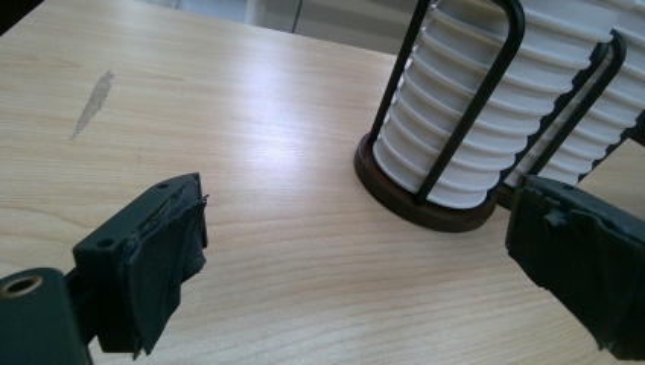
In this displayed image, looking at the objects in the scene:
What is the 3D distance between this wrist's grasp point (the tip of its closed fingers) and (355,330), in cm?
6.5

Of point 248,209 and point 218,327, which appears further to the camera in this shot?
point 248,209

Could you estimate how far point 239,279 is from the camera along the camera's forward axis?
0.148m

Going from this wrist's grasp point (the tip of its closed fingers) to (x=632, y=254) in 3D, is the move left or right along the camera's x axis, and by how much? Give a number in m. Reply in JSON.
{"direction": "right", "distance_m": 0.049}

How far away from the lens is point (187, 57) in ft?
1.030

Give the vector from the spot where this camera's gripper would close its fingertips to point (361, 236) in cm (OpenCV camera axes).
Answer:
(1.3, 2.3, 7.6)

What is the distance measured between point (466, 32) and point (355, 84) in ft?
0.733

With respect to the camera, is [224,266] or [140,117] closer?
[224,266]

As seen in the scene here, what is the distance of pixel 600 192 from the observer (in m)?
0.335

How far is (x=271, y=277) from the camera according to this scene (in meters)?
0.153

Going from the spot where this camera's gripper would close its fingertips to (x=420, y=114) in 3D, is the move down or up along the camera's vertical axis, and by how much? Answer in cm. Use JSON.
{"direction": "up", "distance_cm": 4.7}

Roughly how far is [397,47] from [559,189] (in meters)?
1.883

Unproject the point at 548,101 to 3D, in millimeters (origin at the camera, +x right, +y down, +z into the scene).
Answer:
(118, -43, 171)

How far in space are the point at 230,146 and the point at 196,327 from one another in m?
0.125

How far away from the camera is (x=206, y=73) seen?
296 millimetres

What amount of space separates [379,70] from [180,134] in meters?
0.307

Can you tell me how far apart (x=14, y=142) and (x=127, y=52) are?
0.480 feet

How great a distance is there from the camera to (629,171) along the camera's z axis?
415 millimetres

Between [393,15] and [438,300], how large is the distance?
1763mm

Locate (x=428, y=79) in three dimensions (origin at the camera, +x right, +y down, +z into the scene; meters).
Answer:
(0.059, -0.057, 0.183)

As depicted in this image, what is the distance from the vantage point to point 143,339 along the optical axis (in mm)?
67

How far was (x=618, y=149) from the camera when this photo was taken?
0.474 metres

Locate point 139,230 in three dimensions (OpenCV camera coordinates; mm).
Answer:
(-37, 10, 66)

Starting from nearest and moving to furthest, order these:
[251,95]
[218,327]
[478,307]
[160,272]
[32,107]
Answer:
[160,272]
[218,327]
[478,307]
[32,107]
[251,95]

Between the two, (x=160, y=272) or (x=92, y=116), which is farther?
(x=92, y=116)

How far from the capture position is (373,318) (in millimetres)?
151

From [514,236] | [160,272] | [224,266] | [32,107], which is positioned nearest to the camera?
[160,272]
